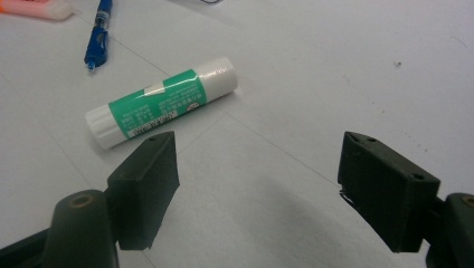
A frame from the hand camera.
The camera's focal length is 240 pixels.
### For a two-finger grasp, how wide is the glue stick? Tell me briefly.
That'd be about 2 centimeters.

### Report the longest visible dimension of the glue stick. Tell me briefly.
10 centimeters or so.

### Along the viewing direction, how far away is the pen? Tell me briefly.
22 centimeters or so.

### How far is the glue stick from me, looking through this camera? Tell me briefly.
About 15 centimeters.

